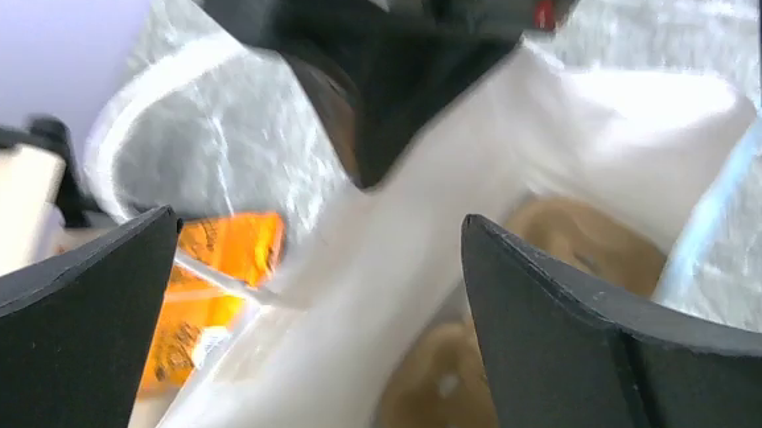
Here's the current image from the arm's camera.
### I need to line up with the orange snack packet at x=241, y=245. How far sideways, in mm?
left by 83

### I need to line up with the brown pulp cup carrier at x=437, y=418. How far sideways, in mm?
right by 79

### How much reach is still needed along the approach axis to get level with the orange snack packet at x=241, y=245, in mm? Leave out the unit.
156

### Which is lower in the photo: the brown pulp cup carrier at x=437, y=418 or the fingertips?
the brown pulp cup carrier at x=437, y=418

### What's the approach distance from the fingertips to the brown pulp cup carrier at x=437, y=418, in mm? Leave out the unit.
16

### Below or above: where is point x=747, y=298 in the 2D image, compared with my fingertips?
below

